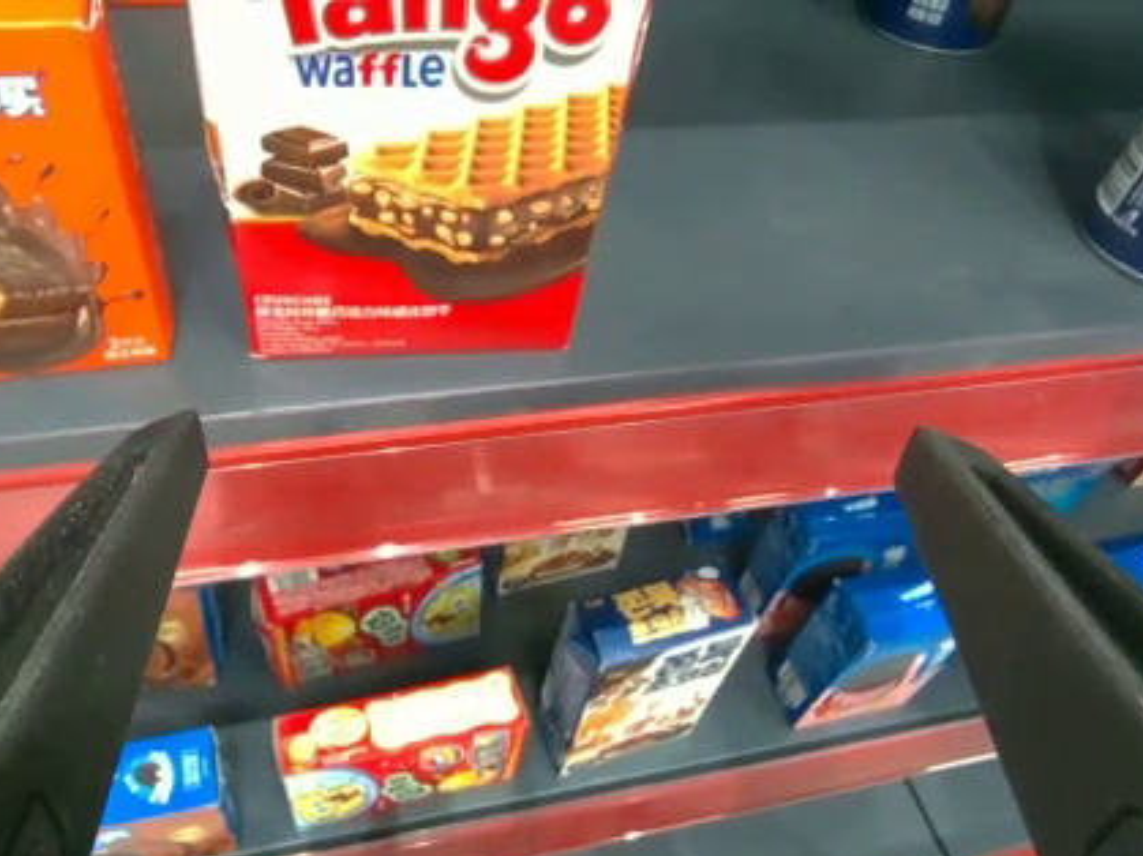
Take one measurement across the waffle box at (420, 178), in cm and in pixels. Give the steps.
Real size: about 9.3 cm
Endpoints: (222, 178), (606, 178)
Size in pixels = 606 - 222 = 384 px
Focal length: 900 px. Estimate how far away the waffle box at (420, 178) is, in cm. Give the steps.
Depth = focal length * real size / size in pixels = 900 * 9.3 / 384 = 21.8 cm
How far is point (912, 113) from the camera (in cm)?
39.2
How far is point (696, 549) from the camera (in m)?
0.672
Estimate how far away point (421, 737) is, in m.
0.511
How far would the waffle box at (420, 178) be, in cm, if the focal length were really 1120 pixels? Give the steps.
Depth = focal length * real size / size in pixels = 1120 * 9.3 / 384 = 27.1 cm
